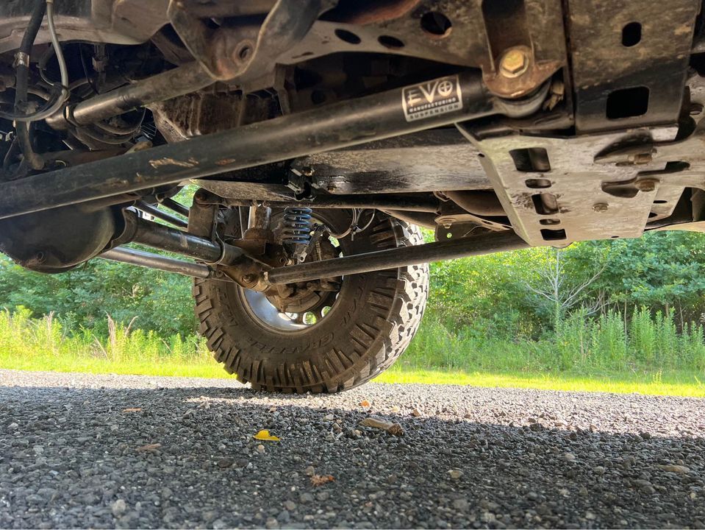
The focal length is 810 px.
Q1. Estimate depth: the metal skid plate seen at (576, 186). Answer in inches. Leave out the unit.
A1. 59.3

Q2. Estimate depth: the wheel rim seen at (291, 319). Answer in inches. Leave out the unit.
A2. 119.2

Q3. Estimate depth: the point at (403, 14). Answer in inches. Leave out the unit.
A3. 52.2

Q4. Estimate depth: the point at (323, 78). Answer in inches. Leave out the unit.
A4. 62.9

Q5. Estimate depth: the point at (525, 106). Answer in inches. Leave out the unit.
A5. 52.7

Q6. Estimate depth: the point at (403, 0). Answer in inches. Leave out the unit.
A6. 52.3

